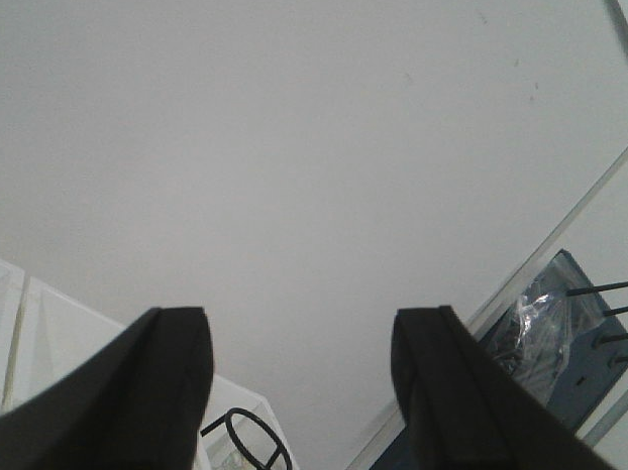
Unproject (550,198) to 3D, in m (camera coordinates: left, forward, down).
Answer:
(-0.371, 0.796, -0.058)

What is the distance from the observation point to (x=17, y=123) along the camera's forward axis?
0.454 metres

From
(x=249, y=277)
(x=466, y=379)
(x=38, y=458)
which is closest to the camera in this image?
(x=38, y=458)

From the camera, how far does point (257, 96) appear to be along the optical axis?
541 millimetres

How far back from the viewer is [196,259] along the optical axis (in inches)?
22.97

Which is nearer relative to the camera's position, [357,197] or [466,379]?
[466,379]

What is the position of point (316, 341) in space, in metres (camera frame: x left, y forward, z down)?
(-0.002, 0.709, 0.151)

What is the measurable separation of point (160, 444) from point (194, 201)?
0.498 m

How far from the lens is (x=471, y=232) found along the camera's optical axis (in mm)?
758

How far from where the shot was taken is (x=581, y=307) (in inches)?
33.82

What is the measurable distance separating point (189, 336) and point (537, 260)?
831 millimetres

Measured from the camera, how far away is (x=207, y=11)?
1.600 ft

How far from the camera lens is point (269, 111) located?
21.77 inches

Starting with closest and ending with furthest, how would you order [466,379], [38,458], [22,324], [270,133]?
1. [38,458]
2. [466,379]
3. [22,324]
4. [270,133]

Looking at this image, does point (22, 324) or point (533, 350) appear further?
point (533, 350)

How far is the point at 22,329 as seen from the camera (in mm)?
383

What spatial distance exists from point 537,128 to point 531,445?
73.6 centimetres

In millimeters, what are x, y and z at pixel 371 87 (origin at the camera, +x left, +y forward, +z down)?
(-68, 596, -178)

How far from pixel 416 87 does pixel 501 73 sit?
0.133 meters

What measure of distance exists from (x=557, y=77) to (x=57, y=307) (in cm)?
69.8

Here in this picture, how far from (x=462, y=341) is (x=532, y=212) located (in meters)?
0.749

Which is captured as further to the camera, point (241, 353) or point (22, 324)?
point (241, 353)

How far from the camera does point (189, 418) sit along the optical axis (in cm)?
9.5
